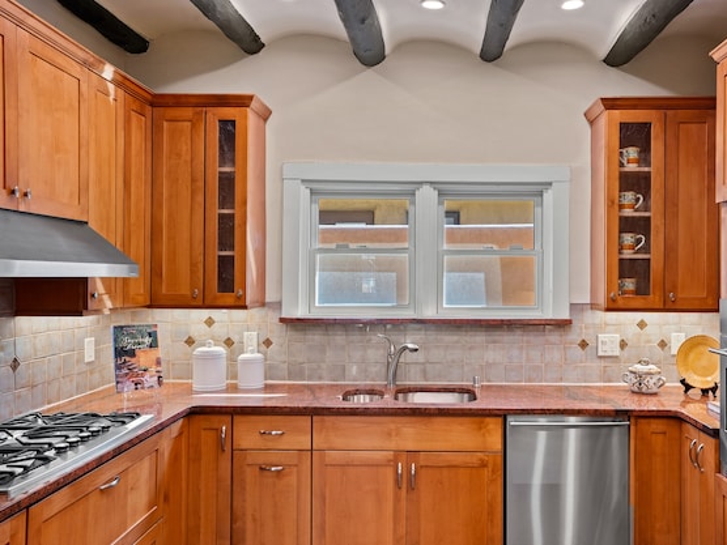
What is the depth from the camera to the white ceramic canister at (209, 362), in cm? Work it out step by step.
Edge pixels: (209, 339), (209, 391)
True span across the line of sight ≈ 27.2 cm
Span in pixels = 391 - 339 = 52 px
Focal length ≈ 610 px
Distance = focal length × true span / span in pixels = 610 × 27.2 / 52 = 319.1 cm
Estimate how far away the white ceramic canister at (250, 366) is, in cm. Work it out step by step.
Edge pixels: (250, 347), (250, 389)
True span across the line of sight ≈ 22.1 cm
Span in pixels = 389 - 347 = 42 px
Distance = focal length × true span / span in pixels = 610 × 22.1 / 42 = 321.0 cm
